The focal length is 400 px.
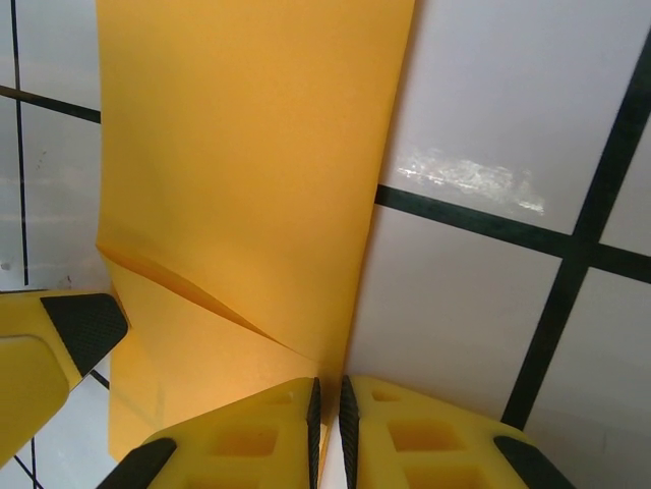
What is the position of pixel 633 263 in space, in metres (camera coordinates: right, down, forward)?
(0.047, 0.002, 0.061)

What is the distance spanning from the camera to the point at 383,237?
0.08 meters

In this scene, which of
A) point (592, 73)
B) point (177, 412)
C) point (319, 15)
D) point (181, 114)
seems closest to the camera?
point (592, 73)

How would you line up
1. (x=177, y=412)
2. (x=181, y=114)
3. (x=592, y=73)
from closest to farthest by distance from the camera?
(x=592, y=73) < (x=181, y=114) < (x=177, y=412)

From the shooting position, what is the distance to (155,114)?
112mm

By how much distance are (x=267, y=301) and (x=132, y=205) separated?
0.06 metres

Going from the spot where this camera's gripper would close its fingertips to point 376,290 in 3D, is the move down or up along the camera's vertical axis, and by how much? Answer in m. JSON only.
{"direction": "up", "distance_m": 0.025}

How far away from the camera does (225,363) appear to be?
0.11 m

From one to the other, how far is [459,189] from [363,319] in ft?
0.11

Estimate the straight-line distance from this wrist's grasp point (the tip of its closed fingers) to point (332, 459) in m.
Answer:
0.02

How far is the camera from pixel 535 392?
71mm

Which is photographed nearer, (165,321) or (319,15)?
(319,15)

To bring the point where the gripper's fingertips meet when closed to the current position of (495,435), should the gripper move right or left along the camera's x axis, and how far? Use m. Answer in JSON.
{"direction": "right", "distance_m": 0.025}

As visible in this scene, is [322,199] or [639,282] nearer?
[639,282]

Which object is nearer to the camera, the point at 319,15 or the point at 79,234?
the point at 319,15

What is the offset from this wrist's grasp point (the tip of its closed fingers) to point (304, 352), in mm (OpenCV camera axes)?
(-7, -9, 5)

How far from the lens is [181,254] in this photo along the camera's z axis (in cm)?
11.6

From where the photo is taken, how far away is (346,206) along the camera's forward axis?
0.278ft

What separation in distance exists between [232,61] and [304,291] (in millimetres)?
57

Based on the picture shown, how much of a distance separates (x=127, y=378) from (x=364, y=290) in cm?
10.8

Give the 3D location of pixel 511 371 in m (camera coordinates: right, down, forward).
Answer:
(0.034, 0.022, 0.073)

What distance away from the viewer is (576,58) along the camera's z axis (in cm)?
6.0

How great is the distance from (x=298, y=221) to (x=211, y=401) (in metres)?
0.07

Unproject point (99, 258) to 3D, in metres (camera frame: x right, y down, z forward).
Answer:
(-0.082, 0.003, 0.145)

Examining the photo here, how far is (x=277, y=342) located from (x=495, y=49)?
0.08 m

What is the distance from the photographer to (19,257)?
0.600 ft

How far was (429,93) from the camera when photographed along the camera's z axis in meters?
0.07
